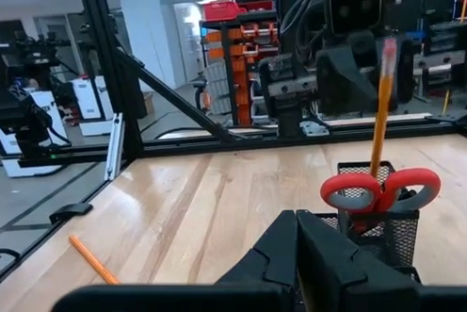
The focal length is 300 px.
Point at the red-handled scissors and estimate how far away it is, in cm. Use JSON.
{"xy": [378, 200], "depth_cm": 21.4}
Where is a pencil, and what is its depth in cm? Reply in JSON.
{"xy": [98, 267], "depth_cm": 35.1}
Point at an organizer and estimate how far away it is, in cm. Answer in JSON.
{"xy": [387, 239], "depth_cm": 24.8}
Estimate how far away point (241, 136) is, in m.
0.694
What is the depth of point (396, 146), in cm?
62.5
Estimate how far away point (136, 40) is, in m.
4.674
